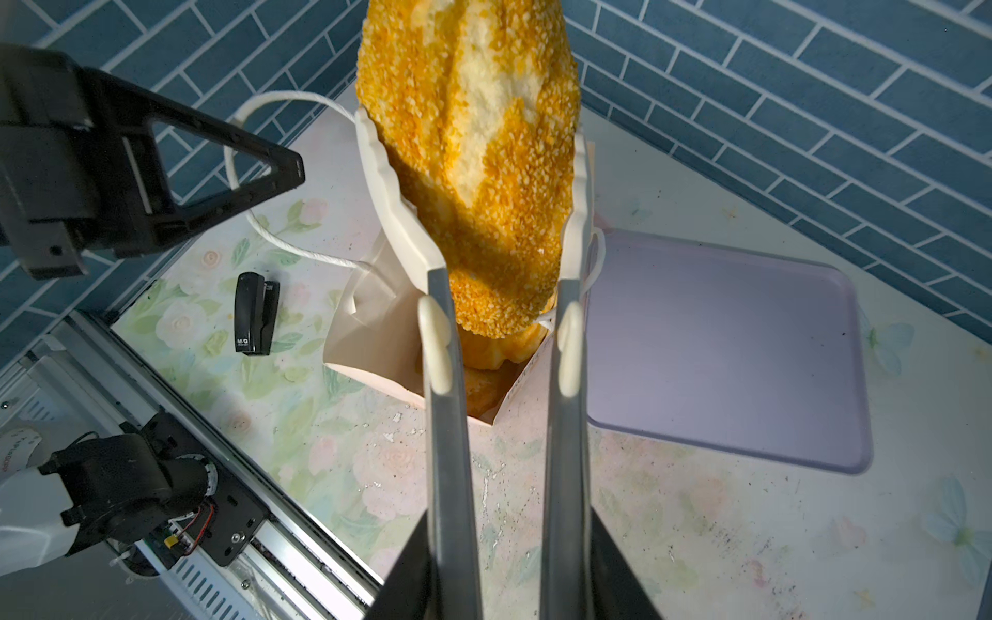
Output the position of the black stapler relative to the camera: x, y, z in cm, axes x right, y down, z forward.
(-33.3, -1.2, 46.4)

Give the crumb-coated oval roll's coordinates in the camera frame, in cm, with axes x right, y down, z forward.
(-0.7, -5.6, 12.7)

